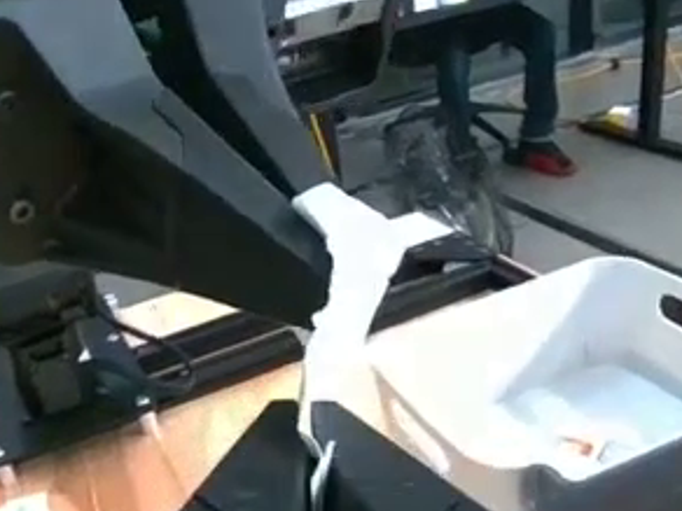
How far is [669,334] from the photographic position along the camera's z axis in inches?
19.56

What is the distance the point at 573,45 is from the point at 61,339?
4351 mm

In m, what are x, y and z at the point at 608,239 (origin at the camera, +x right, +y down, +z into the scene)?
(0.847, -0.048, 2.565)

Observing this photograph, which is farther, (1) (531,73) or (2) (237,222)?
(1) (531,73)

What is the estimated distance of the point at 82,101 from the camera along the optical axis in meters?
0.13

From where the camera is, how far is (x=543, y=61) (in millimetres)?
2935

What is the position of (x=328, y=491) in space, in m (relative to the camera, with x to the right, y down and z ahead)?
(-0.002, 0.027, 0.085)

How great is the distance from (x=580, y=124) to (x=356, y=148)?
1193 millimetres

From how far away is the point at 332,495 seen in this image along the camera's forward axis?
0.08 meters

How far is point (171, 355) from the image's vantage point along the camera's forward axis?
595mm

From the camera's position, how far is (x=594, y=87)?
12.730 feet

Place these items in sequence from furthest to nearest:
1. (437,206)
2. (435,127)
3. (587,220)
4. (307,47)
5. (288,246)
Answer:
(587,220), (435,127), (437,206), (307,47), (288,246)

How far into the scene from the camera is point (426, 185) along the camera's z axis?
212.3cm

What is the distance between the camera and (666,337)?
0.50 m

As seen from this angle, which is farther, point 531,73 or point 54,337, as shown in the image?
point 531,73

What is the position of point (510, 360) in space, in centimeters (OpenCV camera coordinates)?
(10.9, 6.9, 51.0)

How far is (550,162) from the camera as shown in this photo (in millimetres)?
3118

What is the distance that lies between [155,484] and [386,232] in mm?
406

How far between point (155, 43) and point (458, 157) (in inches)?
85.90

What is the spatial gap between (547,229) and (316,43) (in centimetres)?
256.1

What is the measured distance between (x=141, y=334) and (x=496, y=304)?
0.960ft

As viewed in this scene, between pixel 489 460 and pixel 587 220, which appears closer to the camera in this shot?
pixel 489 460

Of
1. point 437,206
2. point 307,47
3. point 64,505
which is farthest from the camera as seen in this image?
point 437,206
